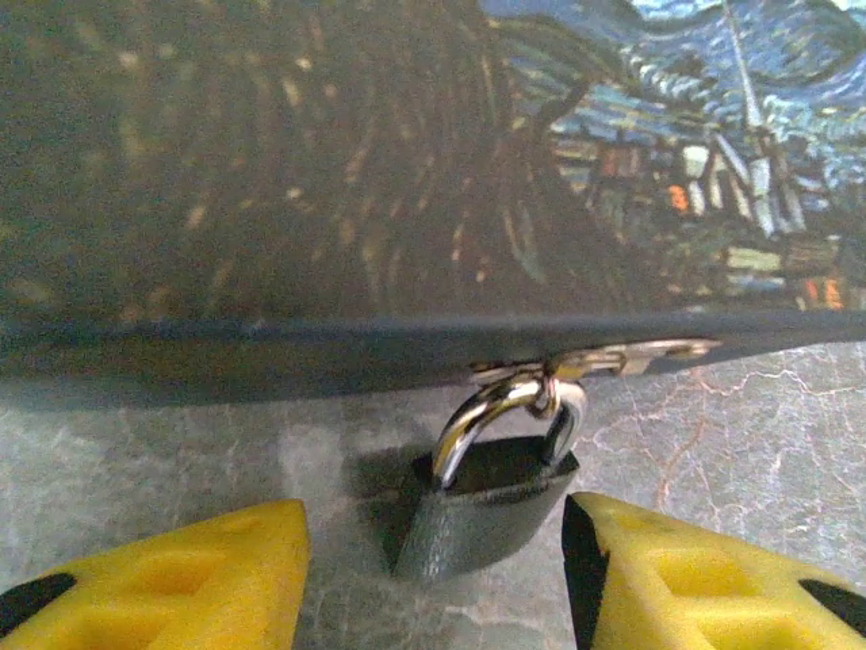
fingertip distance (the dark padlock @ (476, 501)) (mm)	11
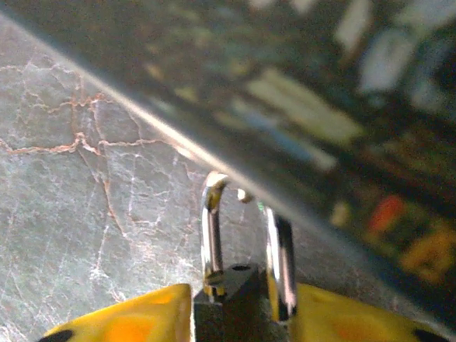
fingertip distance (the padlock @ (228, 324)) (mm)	18
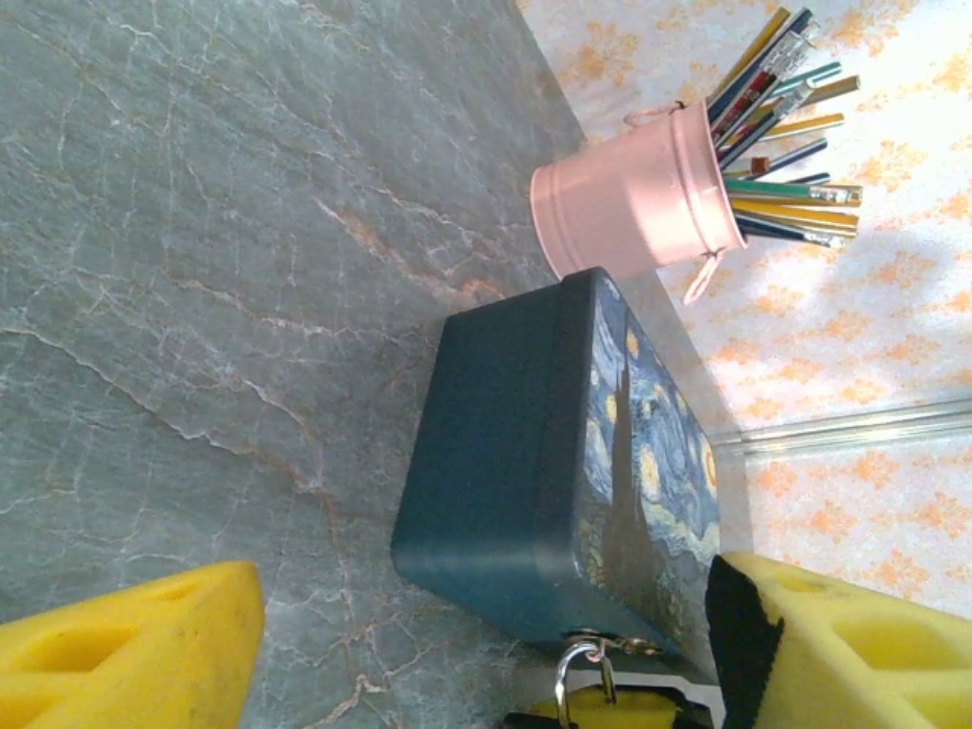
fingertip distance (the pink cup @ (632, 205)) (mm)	306
